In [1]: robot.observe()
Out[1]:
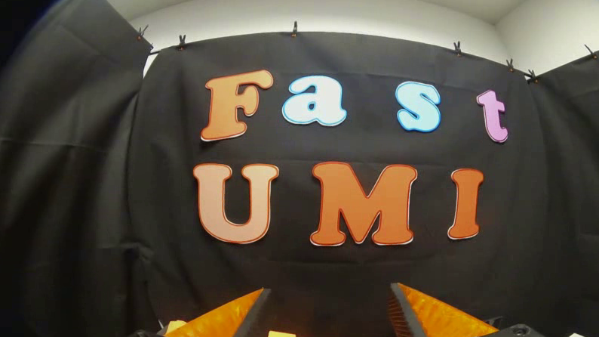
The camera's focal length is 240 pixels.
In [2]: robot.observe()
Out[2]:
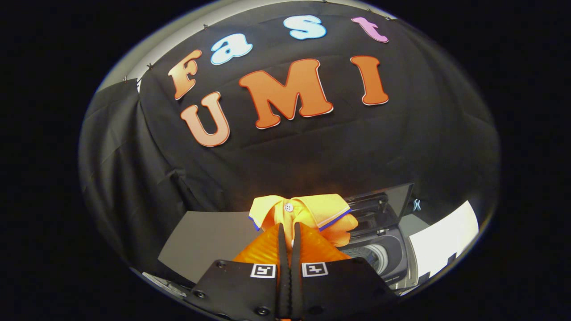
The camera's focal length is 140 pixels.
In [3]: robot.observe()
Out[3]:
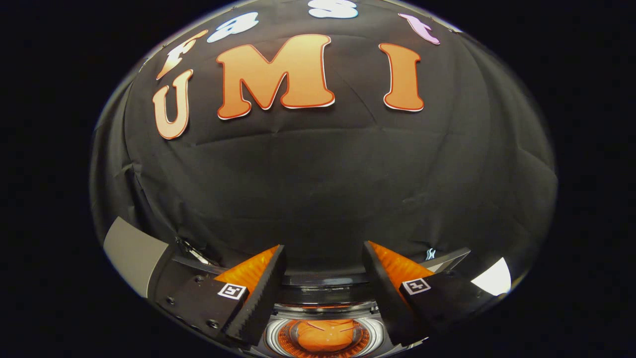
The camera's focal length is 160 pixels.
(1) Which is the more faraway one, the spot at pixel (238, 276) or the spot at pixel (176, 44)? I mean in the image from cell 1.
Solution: the spot at pixel (176, 44)
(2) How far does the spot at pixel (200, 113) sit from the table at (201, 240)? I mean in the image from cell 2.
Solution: 70.4 cm
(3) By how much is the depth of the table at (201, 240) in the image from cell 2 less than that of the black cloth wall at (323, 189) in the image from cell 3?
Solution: 26.4 cm
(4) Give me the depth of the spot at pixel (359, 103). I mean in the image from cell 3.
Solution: 45.1 cm
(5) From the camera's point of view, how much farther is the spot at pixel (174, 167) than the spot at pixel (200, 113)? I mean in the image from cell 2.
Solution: 16.1 cm
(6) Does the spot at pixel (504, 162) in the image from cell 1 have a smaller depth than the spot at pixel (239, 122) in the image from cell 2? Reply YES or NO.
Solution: NO
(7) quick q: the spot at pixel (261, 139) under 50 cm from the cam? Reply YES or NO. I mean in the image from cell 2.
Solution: NO
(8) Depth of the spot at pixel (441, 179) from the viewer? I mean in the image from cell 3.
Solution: 61.9 cm
